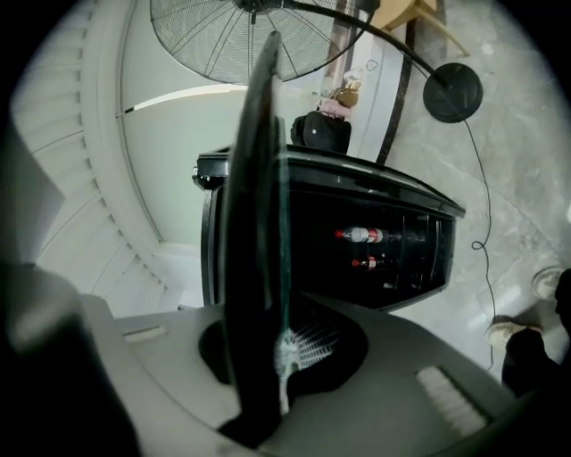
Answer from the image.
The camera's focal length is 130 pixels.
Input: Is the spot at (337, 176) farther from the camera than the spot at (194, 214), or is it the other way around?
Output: The spot at (194, 214).
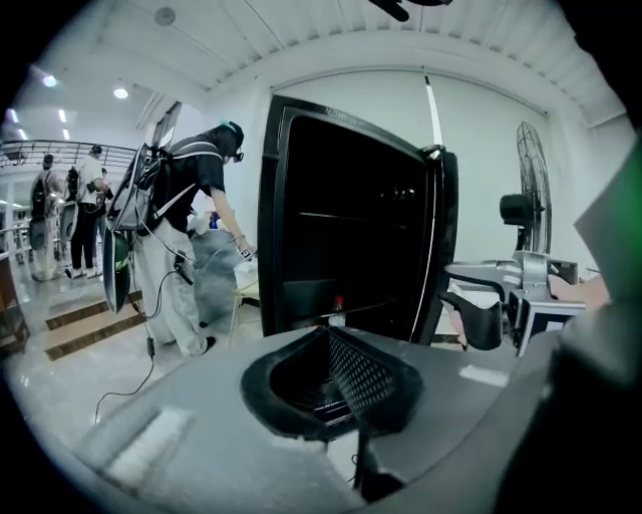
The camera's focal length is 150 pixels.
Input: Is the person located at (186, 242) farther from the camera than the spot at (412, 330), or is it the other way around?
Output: The person located at (186, 242).
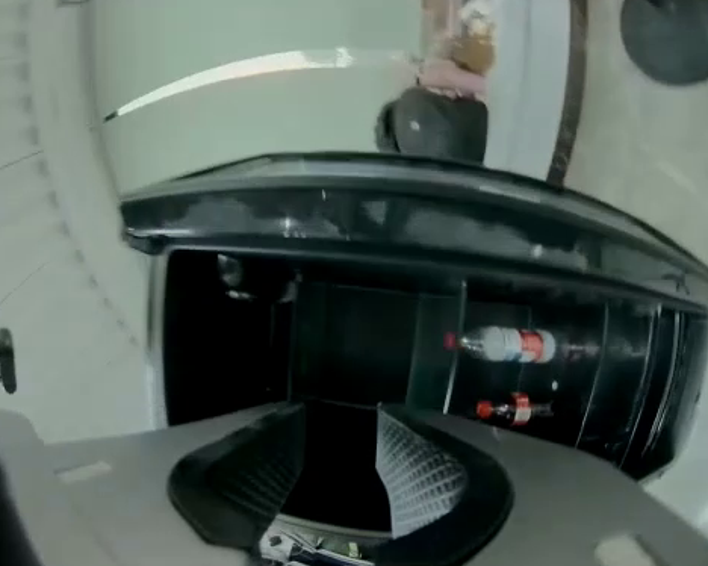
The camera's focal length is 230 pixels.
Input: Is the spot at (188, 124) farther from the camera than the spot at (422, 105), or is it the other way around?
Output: The spot at (188, 124).
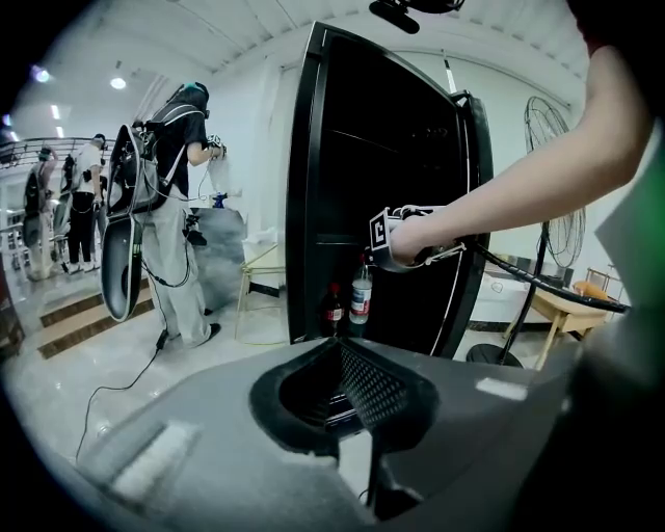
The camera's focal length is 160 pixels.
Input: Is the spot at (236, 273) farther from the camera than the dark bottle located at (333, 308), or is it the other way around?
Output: The spot at (236, 273).
